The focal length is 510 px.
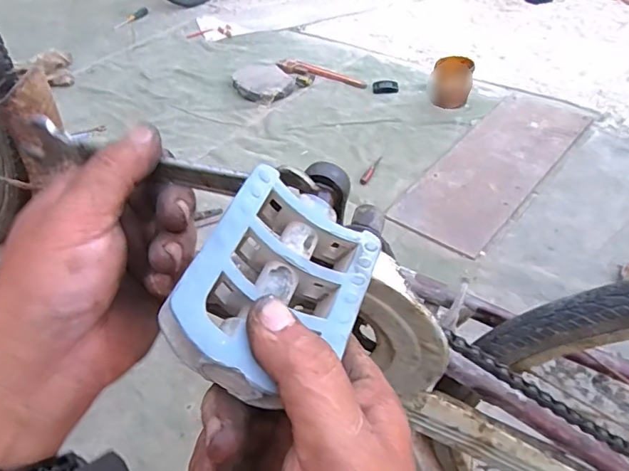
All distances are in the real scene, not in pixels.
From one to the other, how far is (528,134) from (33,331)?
1.529 metres

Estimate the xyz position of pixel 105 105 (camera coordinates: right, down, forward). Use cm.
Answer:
(-73.8, -45.8, 177.1)

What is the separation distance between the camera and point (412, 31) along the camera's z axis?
211.9 centimetres

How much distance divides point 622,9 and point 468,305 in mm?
2206

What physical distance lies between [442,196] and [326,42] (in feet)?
3.194

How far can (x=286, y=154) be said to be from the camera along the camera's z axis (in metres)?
1.529

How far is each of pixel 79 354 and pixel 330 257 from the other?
0.122m

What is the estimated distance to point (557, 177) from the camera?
1.403 meters

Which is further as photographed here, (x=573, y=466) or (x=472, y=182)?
(x=472, y=182)

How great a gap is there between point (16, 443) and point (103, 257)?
91 mm

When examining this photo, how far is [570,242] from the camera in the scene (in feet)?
4.147

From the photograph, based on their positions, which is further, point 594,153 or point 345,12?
point 345,12

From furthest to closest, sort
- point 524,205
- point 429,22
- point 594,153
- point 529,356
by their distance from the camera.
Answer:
point 429,22 > point 594,153 > point 524,205 > point 529,356

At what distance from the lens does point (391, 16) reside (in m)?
2.204

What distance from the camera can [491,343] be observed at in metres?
0.422

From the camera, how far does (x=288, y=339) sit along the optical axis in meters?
0.174

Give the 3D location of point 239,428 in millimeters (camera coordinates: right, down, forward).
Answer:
(-26, 68, 180)

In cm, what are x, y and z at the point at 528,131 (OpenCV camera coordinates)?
(62.1, -30.1, 152.1)

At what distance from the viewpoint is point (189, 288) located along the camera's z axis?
18.2 cm

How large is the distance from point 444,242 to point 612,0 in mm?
1557

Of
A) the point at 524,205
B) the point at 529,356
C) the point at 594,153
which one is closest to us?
the point at 529,356

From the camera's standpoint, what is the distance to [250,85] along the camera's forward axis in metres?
1.746
